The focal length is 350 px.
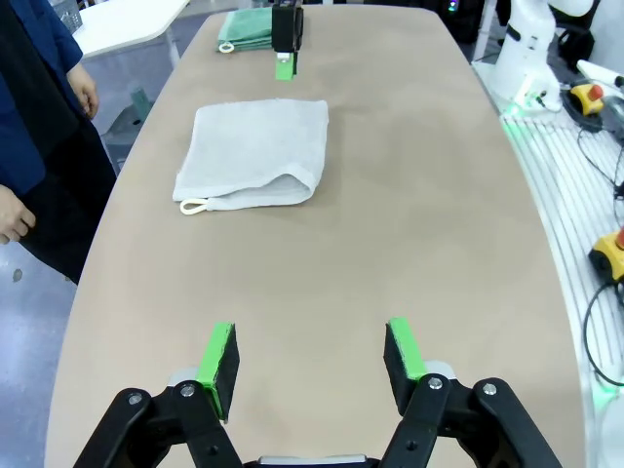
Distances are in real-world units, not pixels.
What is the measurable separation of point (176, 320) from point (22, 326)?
1.588 meters

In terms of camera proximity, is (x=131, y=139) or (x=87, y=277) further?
(x=131, y=139)

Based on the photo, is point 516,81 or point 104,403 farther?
point 516,81

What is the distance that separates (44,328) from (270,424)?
5.108 ft

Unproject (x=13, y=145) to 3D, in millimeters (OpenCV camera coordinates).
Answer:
(-525, -168, 449)

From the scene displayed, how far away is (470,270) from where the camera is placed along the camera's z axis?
0.370 metres

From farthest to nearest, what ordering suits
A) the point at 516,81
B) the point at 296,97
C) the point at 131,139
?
the point at 131,139, the point at 516,81, the point at 296,97

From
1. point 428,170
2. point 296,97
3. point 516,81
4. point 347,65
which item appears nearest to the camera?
point 428,170

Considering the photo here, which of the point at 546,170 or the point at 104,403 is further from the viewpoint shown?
the point at 546,170

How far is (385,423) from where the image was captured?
293 millimetres

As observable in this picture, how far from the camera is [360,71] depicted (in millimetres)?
581

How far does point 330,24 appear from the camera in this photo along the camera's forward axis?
0.696 metres

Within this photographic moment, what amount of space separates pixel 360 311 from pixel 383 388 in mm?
82

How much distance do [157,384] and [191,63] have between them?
611 millimetres

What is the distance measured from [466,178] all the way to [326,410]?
13.35 inches

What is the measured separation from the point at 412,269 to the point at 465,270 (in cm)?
6.2

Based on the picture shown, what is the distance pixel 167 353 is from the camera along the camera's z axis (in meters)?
0.337

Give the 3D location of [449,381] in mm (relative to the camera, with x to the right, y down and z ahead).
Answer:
(44, 45, 100)

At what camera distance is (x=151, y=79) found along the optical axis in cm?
222.2

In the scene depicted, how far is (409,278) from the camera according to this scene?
370 millimetres

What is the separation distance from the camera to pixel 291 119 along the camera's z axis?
0.514 m

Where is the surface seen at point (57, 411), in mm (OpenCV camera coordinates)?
(-290, 196, 296)

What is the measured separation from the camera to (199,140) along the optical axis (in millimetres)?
501
